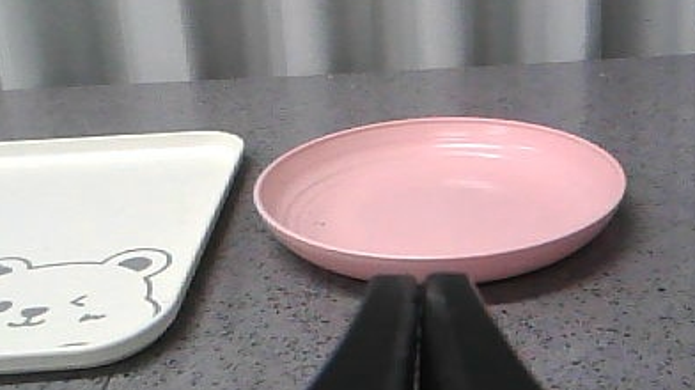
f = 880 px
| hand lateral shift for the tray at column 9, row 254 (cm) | left 21.2 |
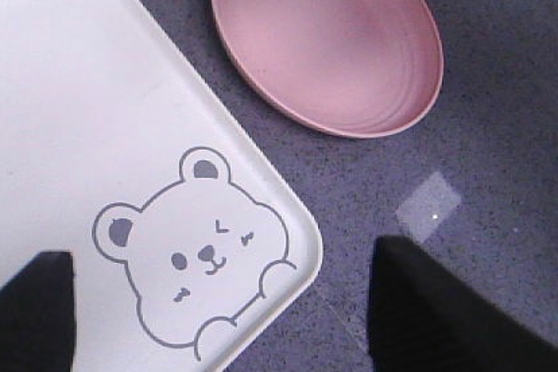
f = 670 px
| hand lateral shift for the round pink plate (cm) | right 9.1 |
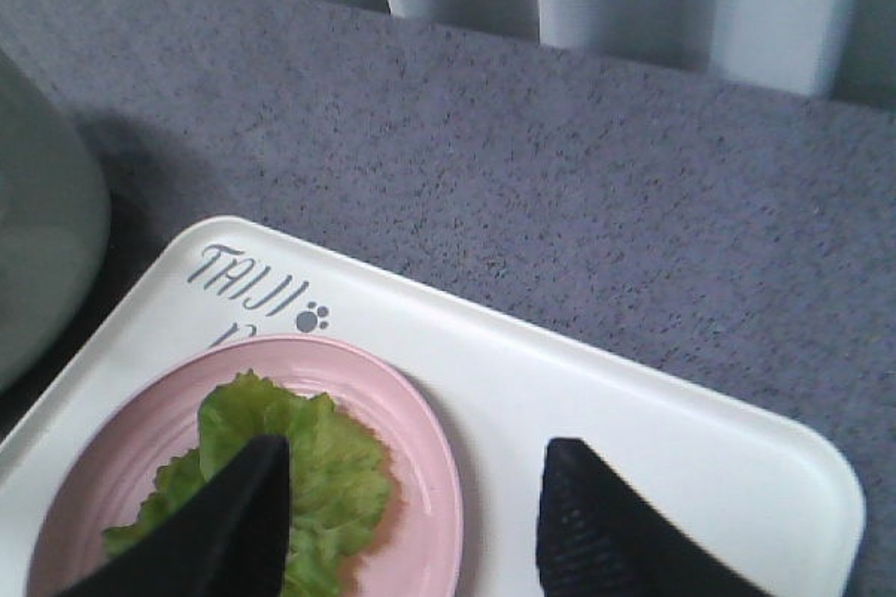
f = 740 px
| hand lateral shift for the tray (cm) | right 13.7 |
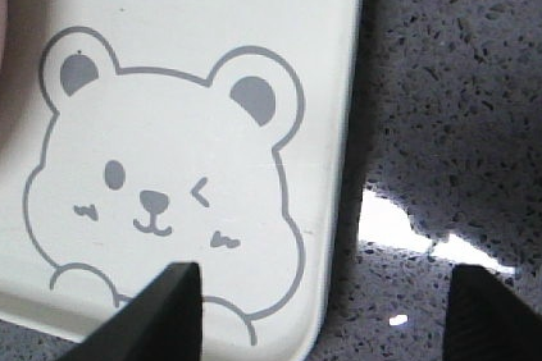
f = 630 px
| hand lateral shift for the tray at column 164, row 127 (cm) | left 5.6 |
